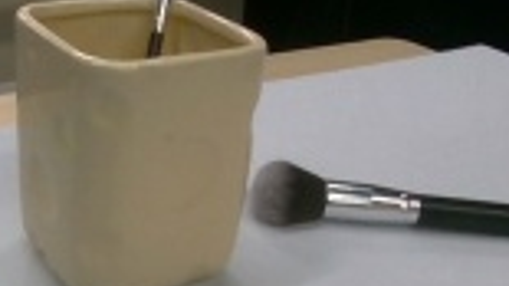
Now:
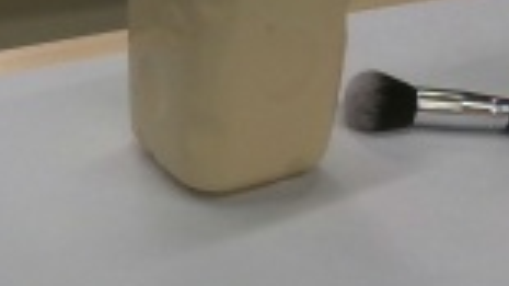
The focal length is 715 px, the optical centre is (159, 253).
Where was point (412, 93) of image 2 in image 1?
[321, 186]
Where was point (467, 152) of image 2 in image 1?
[377, 251]
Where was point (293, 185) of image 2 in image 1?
out of view
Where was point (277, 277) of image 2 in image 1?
out of view
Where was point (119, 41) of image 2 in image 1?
[23, 104]
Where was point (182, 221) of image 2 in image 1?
out of view
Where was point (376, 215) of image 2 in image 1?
out of view
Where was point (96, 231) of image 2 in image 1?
out of view
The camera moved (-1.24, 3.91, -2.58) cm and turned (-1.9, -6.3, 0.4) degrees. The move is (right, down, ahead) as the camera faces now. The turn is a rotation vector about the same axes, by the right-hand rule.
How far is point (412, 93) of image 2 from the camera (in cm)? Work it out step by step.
Same point in image 1: (321, 186)
Lens distortion: small
With the camera's turn undone = (321, 186) rotated by (1.9, 6.3, -0.4) degrees = (406, 158)
Parallax in y = 158 - 93 = 65 px
Pixels from centre = 158 - 253 = -95 px
Depth = (focal length · move down - pixels from centre · move ahead) / parallax = (715 · 3.91 - (-95) · (-2.58)) / 65 = (2795.65 - 245.1) / 65 = 2550.55 / 65 = 39.2 cm
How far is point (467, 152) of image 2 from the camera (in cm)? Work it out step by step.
Same point in image 1: (377, 251)
Lens distortion: small
With the camera's turn undone = (377, 251) rotated by (1.9, 6.3, -0.4) degrees = (466, 225)
Parallax in y = 225 - 152 = 73 px
Pixels from centre = 225 - 253 = -28 px
Depth = (focal length · move down - pixels from centre · move ahead) / parallax = (715 · 3.91 - (-28) · (-2.58)) / 73 = (2795.65 - 72.24) / 73 = 2723.41 / 73 = 37.3 cm
